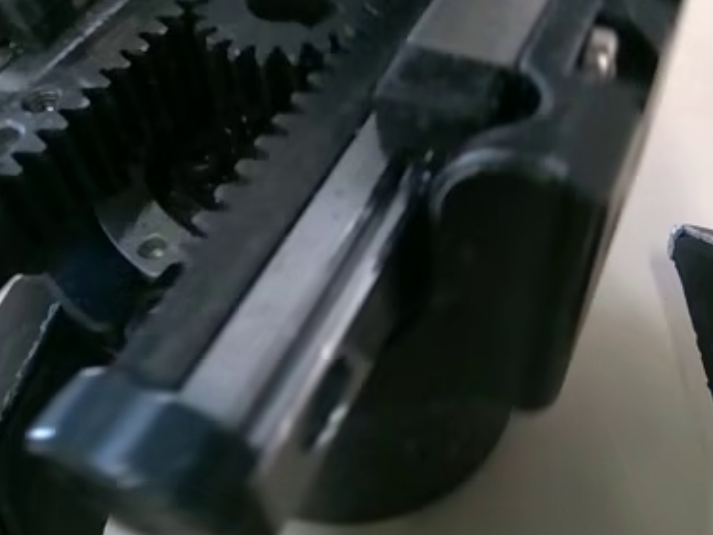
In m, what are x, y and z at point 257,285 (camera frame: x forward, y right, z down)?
(0.053, -0.007, 0.001)

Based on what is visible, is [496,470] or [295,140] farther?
[496,470]

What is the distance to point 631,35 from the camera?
0.201 feet

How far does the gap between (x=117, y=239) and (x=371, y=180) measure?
27mm

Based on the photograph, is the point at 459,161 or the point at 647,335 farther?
the point at 647,335

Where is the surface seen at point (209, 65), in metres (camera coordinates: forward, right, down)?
(0.067, -0.013, -0.018)

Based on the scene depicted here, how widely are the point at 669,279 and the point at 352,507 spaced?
2.23 inches

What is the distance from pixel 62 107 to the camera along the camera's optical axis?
0.203ft

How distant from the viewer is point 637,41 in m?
0.061

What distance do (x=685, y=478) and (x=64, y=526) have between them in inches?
2.85

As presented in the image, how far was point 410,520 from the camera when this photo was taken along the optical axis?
0.098 m

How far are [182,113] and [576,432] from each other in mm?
65

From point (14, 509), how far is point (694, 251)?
77 millimetres

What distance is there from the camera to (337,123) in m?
0.060

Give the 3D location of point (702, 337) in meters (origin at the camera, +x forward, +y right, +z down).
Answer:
(0.090, 0.041, 0.008)

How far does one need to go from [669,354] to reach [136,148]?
0.076 m

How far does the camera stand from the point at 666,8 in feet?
0.209

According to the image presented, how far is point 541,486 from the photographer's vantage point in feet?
0.320

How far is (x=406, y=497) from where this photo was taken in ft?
0.309

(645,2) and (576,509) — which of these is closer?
(645,2)

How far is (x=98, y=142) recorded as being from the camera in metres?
0.065
